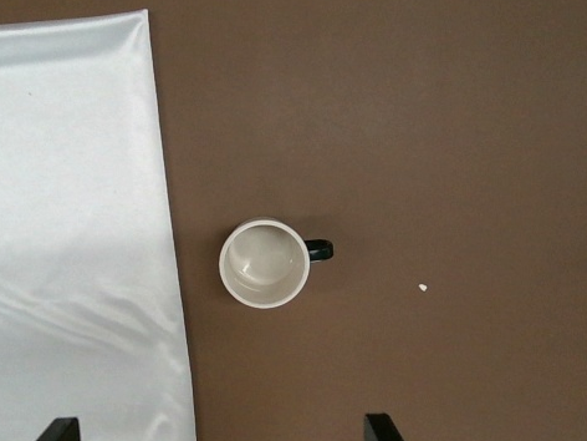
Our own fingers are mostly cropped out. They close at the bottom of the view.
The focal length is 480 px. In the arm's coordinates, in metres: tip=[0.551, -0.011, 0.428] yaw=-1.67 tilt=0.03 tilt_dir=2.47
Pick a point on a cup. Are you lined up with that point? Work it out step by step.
Cup: pixel (265, 257)
Spot straight below the gripper: (249, 246)
Offset right in the picture ≈ 0.019 m
Offset up in the picture ≈ -0.013 m
Picture right, in the arm's axes = (cos(yaw), sin(yaw)) = (cos(-1.67), sin(-1.67)) = (-0.099, -0.995)
Picture up, in the arm's axes = (-sin(yaw), cos(yaw)) = (0.995, -0.099)
Move = offset right × picture right + offset up × picture up = 0.019 × (-0.099, -0.995) + (-0.013) × (0.995, -0.099) = (-0.015, -0.018) m
Target = tip + move = (0.551, -0.011) + (-0.015, -0.018) = (0.536, -0.029) m
Length of the move = √((-0.015)² + (-0.018)²) = 0.023 m
Lined up (within 0.02 m)? 0.023 ≥ 0.02, so no
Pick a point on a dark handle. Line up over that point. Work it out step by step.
Dark handle: pixel (320, 248)
Spot straight below the gripper: (249, 246)
Offset right in the picture ≈ 0.080 m
Offset up in the picture ≈ 0.003 m
Picture right, in the arm's axes = (cos(yaw), sin(yaw)) = (cos(-1.67), sin(-1.67)) = (-0.099, -0.995)
Picture up, in the arm's axes = (-sin(yaw), cos(yaw)) = (0.995, -0.099)
Move = offset right × picture right + offset up × picture up = 0.080 × (-0.099, -0.995) + 0.003 × (0.995, -0.099) = (-0.005, -0.080) m
Target = tip + move = (0.551, -0.011) + (-0.005, -0.080) = (0.546, -0.091) m
Length of the move = √((-0.005)² + (-0.080)²) = 0.080 m
Lined up before the move (within 0.02 m)? 0.080 ≥ 0.02, so no
